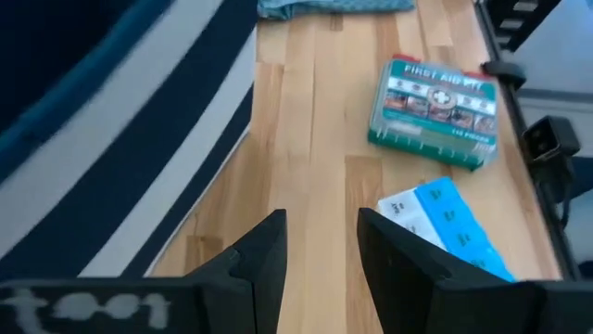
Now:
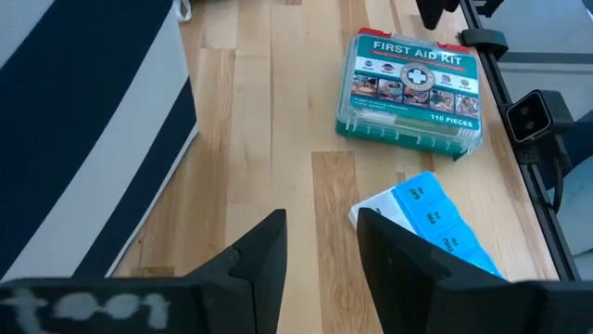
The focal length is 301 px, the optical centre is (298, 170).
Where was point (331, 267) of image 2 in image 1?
[356, 252]
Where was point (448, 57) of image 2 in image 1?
[470, 83]
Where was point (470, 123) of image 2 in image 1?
[486, 139]
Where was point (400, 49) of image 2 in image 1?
[428, 73]
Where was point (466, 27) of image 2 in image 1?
[488, 59]
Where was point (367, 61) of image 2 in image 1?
[398, 81]
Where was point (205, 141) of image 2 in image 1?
[254, 138]
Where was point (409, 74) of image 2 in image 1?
[434, 95]
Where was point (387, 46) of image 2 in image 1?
[417, 70]
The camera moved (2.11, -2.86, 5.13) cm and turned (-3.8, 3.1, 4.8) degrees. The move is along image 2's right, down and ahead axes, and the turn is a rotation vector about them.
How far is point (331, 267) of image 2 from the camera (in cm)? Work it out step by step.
Same point in image 1: (356, 252)
Lens distortion: small
Without the rotation = (356, 252) rotated by (3.8, -3.1, -4.8) degrees = (344, 226)
Parallax in y = 226 - 267 = -41 px
Pixels from centre = 226 - 170 = 56 px
Depth = (focal length · move down - pixels from centre · move ahead) / parallax = (301 · (-2.86) - 56 · 5.13) / (-41) = (-860.86 - 287.28) / (-41) = -1148.14 / (-41) = 28.0 cm
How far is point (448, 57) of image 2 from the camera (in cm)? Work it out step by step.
Same point in image 1: (470, 83)
Lens distortion: small
Without the rotation = (470, 83) rotated by (3.8, -3.1, -4.8) degrees = (444, 50)
Parallax in y = 50 - 57 = -7 px, too small to triangulate
Depth ≈ 32.7 cm
